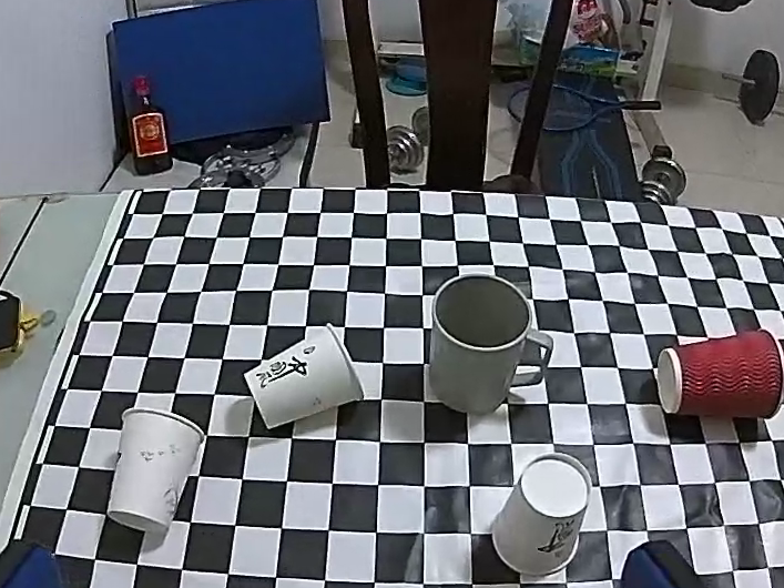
Suppose a half-photo thumbnail must include the white paper cup located at <155, 456>. Which half, right or left, should it show?
Left

Would the claim 'the white paper cup located at <155, 456> sits to the left of the red ribbed paper cup located at <729, 376> from the camera's view' be a mistake?
No

A crop window is centered on the grey mug located at <512, 361>. To re-center it on the red ribbed paper cup located at <729, 376>, which way should it slide, left or right?
Right

Pulling the grey mug located at <512, 361> toward the side edge of the photo it's closest to: right or left?
Right

